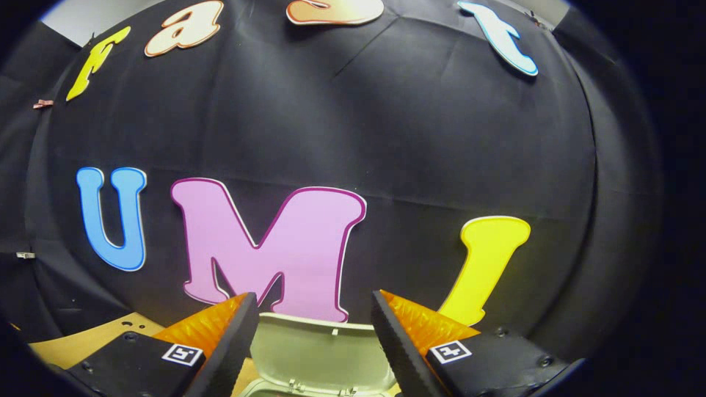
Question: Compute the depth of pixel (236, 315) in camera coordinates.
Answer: It's about 9.9cm away.

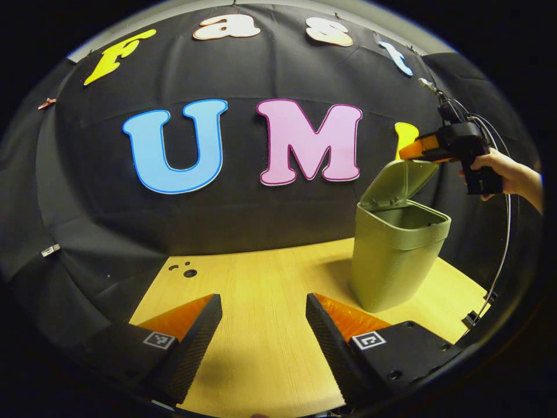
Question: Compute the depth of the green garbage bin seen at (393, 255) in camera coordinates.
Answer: It's about 31.0cm away.

